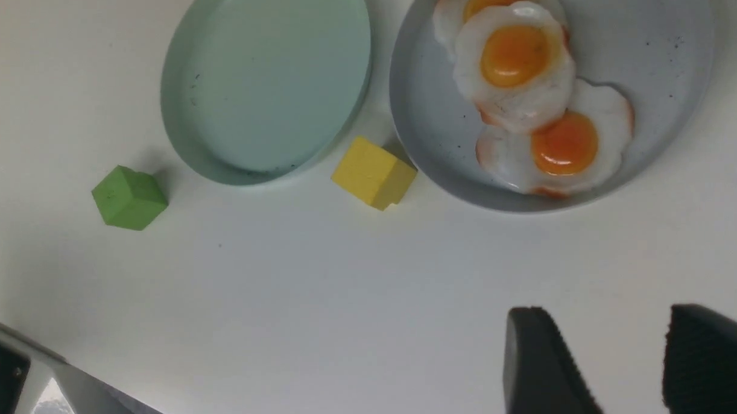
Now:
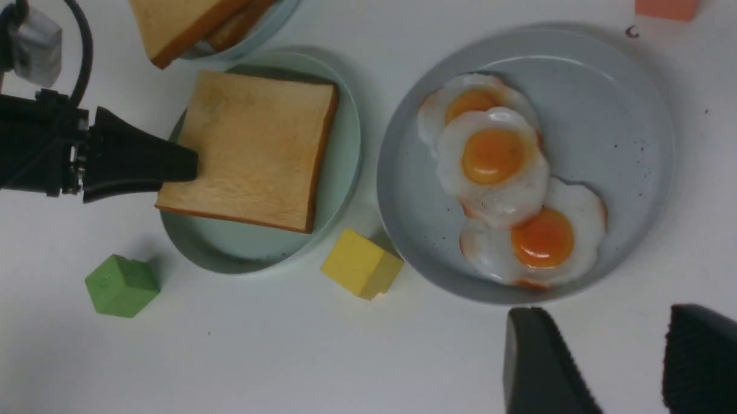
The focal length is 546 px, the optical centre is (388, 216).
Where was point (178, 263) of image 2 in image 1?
[185, 175]
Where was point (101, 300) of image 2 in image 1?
[109, 211]
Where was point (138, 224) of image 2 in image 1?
[143, 134]
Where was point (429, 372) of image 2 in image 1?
[442, 282]
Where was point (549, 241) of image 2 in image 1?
[572, 146]
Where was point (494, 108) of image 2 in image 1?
[517, 2]
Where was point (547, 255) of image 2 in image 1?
[568, 161]
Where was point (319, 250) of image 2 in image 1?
[329, 161]
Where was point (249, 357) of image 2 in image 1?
[260, 268]
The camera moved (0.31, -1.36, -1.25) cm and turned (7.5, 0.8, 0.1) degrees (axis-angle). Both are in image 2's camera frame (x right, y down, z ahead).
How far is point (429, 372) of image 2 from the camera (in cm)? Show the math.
Match in image 1: (442, 282)
Lens distortion: small
With the camera's turn undone = (442, 282) rotated by (-7.5, -0.8, -0.1) degrees = (436, 356)
Parallax in y = 356 - 372 = -16 px
Pixels from centre = 356 - 216 = 140 px
Depth = (focal length * move down - pixels from centre * move ahead) / parallax = (546 * (-1.36) - 140 * (-1.25)) / (-16) = (-742.56 - (-175)) / (-16) = -567.56 / (-16) = 35.5 cm
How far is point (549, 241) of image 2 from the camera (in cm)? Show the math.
Match in image 1: (572, 146)
Lens distortion: small
With the camera's turn undone = (572, 146) rotated by (-7.5, -0.8, -0.1) degrees = (562, 218)
Parallax in y = 218 - 241 = -23 px
Pixels from centre = 218 - 216 = 2 px
Depth = (focal length * move down - pixels from centre * move ahead) / parallax = (546 * (-1.36) - 2 * (-1.25)) / (-23) = (-742.56 - (-2.5)) / (-23) = -740.06 / (-23) = 32.2 cm
